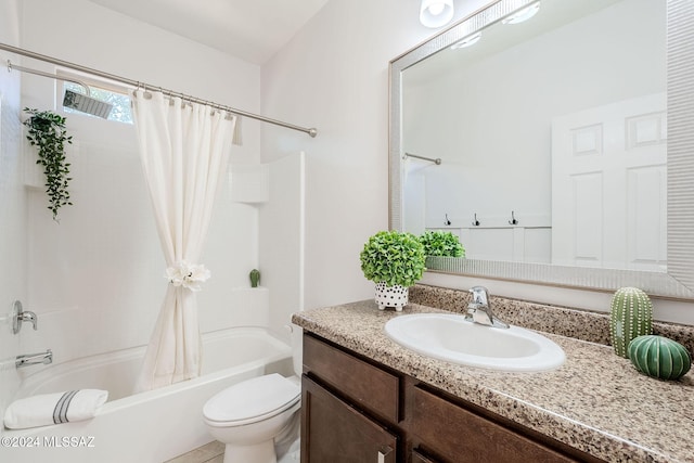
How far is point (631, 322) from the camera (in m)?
0.75
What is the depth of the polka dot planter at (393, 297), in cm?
120.8
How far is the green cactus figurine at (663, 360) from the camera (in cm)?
62.4
